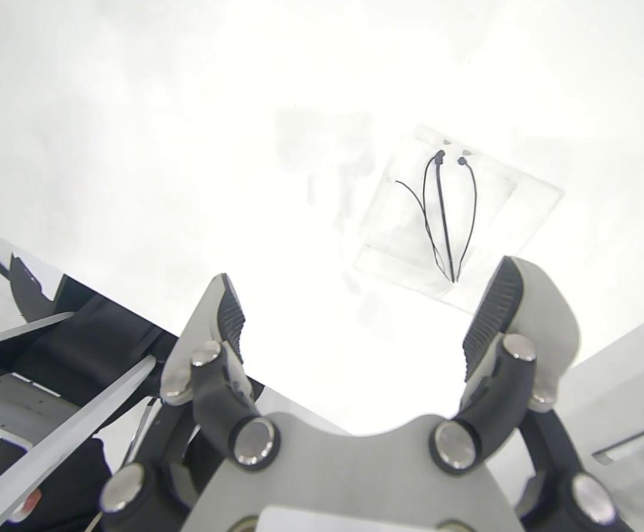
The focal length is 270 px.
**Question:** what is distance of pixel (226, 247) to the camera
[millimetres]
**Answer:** 229 millimetres

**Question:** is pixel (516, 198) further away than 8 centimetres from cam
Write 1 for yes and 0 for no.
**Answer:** 1

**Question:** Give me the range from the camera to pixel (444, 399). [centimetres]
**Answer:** 26 centimetres

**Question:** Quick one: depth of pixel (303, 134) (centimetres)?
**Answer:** 18 centimetres

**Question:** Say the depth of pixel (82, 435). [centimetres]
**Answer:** 51 centimetres

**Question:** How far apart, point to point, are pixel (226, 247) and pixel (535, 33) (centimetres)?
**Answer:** 25 centimetres

